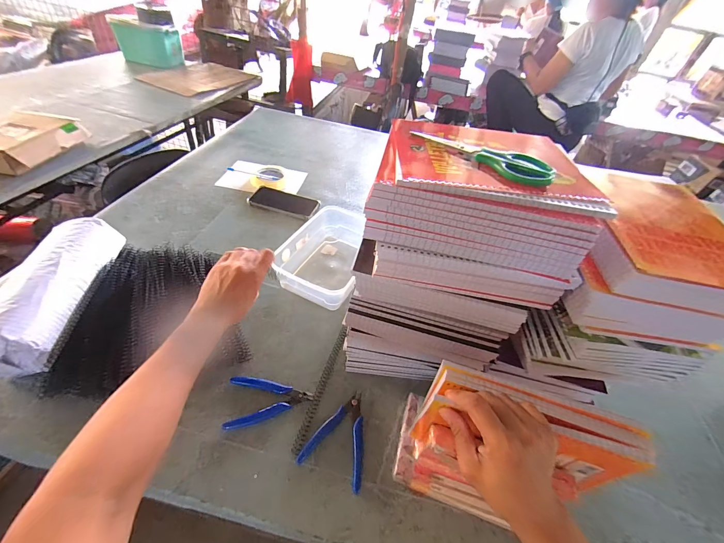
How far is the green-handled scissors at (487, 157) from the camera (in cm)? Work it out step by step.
Edge pixels: (410, 133), (556, 175)
True size parallel to the image plane ≈ 15.9 cm
Apparent size = √((556 - 410)² + (175 - 133)²) = 152 px
Focal length ≈ 310 px
Distance from the camera = focal length × true size / apparent size = 310 × 15.9 / 152 = 32.4 cm
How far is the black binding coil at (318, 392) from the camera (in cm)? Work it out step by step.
Edge pixels: (346, 326), (294, 455)
True size parallel to the image plane ≈ 21.4 cm
Apparent size = √((346 - 294)² + (455 - 326)²) = 139 px
Distance from the camera = focal length × true size / apparent size = 310 × 21.4 / 139 = 47.7 cm
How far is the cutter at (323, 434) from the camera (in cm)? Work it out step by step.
Edge pixels: (355, 394), (355, 494)
True size parallel to the image plane ≈ 13.8 cm
Apparent size = 494 - 394 = 100 px
Distance from the camera = focal length × true size / apparent size = 310 × 13.8 / 100 = 42.8 cm
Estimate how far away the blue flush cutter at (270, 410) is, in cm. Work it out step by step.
Edge pixels: (222, 428), (312, 395)
True size parallel to the image plane ≈ 14.1 cm
Apparent size = √((312 - 222)² + (428 - 395)²) = 96 px
Distance from the camera = focal length × true size / apparent size = 310 × 14.1 / 96 = 45.5 cm
